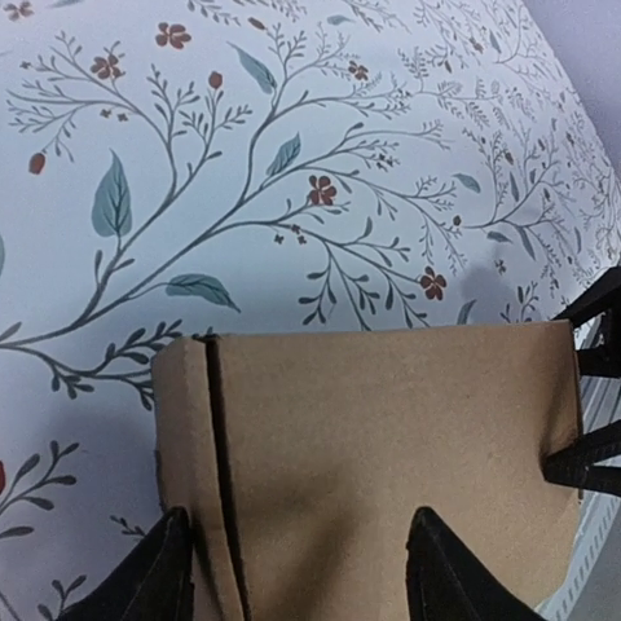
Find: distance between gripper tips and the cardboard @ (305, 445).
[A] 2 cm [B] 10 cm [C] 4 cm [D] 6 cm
A
